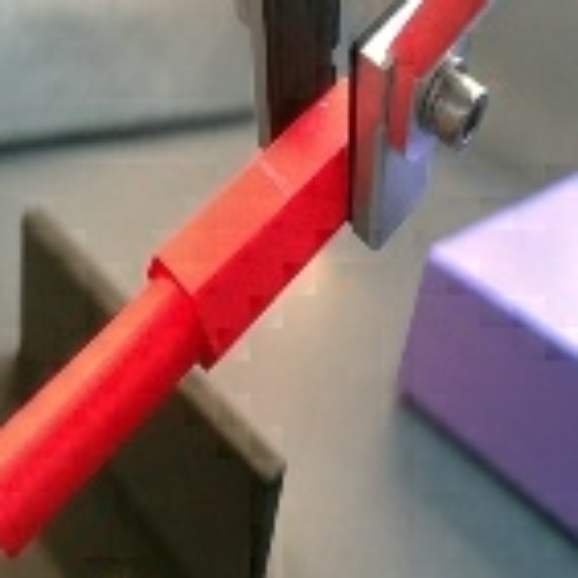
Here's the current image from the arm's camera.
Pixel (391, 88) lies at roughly 10.9 centimeters from the camera.
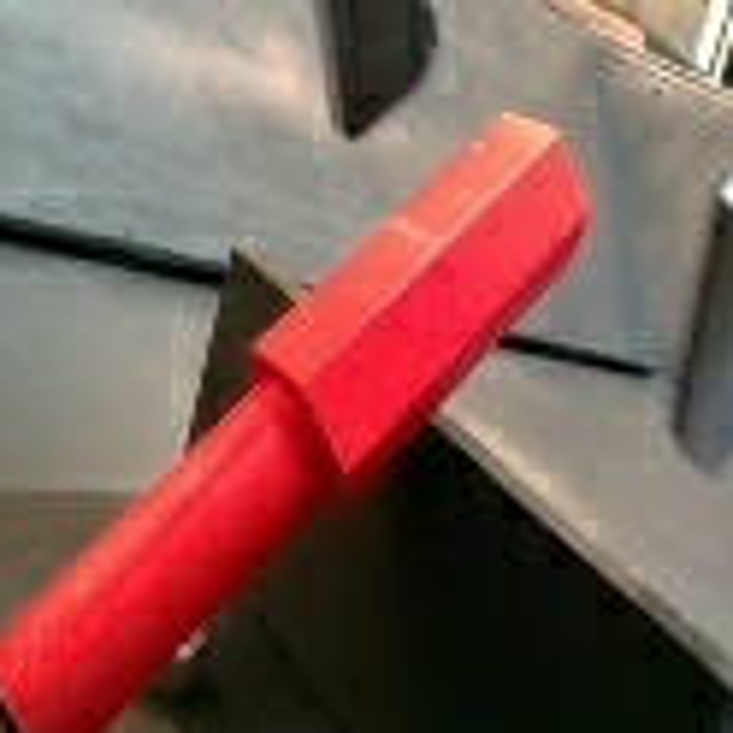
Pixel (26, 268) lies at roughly 30.2 centimeters from the camera.
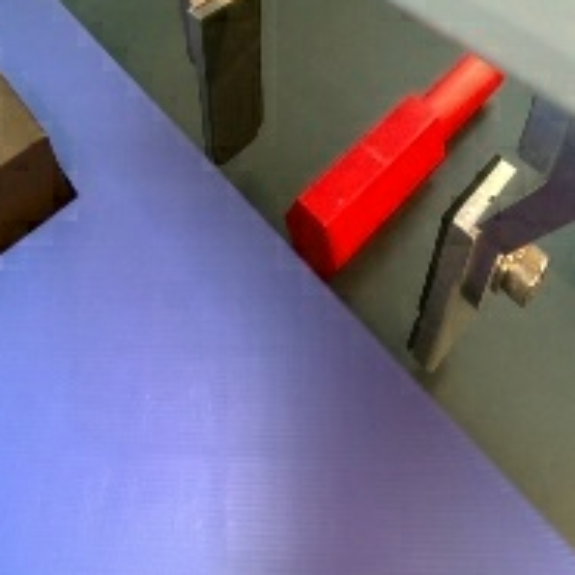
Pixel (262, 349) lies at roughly 8.0 centimeters from the camera.
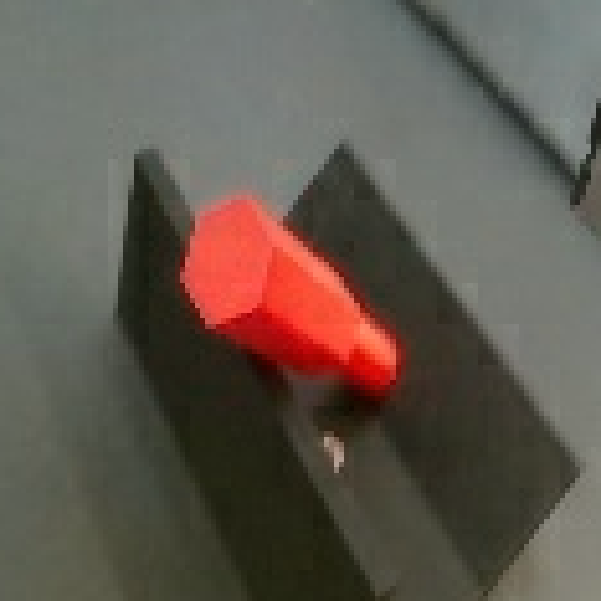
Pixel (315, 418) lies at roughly 25.5 centimeters from the camera.
